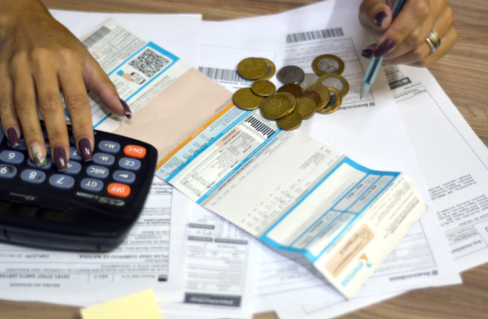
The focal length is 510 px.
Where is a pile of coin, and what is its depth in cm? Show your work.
Position in the image: (293, 90)
Endpoints: (234, 94), (348, 86)
Span in pixels = sqrt((348 - 234)**2 + (94 - 86)**2) = 114 px
True span ~ 9.3 cm
Depth = focal length * true span / span in pixels = 510 * 9.3 / 114 = 41.6 cm
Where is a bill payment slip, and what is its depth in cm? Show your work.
Position in the image: (258, 166)
Endpoints: (85, 38), (390, 250)
Span in pixels = sqrt((390 - 85)**2 + (250 - 38)**2) = 371 px
True span ~ 26.9 cm
Depth = focal length * true span / span in pixels = 510 * 26.9 / 371 = 37.0 cm
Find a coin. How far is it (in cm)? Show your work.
Position in the image: (247, 99)
Endpoints: (233, 95), (261, 103)
Span in pixels = sqrt((261 - 233)**2 + (103 - 95)**2) = 29 px
True span ~ 2.4 cm
Depth = focal length * true span / span in pixels = 510 * 2.4 / 29 = 42.2 cm
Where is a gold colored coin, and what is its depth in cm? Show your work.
Position in the image: (327, 64)
Endpoints: (311, 64), (343, 65)
Span in pixels = sqrt((343 - 311)**2 + (65 - 64)**2) = 32 px
True span ~ 2.7 cm
Depth = focal length * true span / span in pixels = 510 * 2.7 / 32 = 43.0 cm
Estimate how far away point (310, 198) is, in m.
0.36
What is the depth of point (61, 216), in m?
0.34
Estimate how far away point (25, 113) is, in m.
0.37
